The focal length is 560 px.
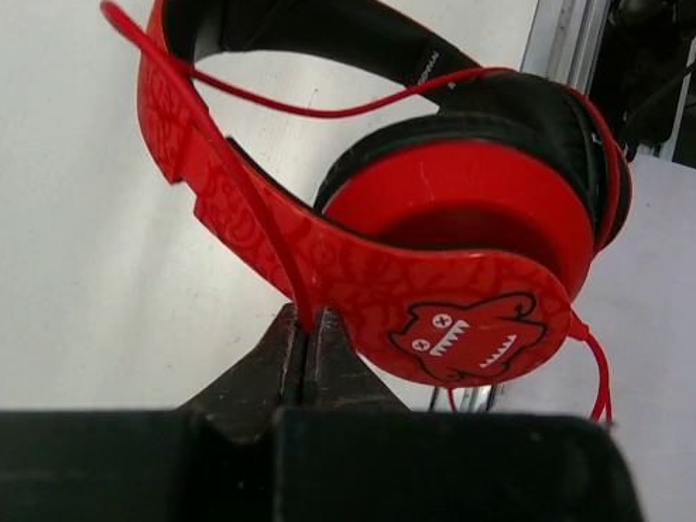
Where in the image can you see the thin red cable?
[264, 217]

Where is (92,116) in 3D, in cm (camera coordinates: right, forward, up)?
(-21.1, 44.9, 12.0)

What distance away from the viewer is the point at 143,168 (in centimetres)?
44.5

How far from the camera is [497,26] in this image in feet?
1.500

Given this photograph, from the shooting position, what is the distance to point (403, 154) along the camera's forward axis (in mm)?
152

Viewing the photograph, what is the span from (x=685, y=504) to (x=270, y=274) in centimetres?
41.5

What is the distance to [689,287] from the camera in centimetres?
43.5

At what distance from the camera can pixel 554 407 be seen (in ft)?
1.392

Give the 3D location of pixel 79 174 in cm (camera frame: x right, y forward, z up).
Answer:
(-21.9, 44.4, 7.1)

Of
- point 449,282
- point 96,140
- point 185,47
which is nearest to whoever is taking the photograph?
point 449,282

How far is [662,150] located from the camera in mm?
447

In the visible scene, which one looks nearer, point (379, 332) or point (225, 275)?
point (379, 332)

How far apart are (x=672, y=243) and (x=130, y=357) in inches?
17.12

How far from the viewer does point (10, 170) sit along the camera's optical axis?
44.5 centimetres

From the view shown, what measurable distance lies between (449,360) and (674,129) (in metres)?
0.393

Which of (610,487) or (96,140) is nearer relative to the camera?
(610,487)

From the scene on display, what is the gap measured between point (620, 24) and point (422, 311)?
1.330 ft

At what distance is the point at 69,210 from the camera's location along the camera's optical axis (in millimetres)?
441
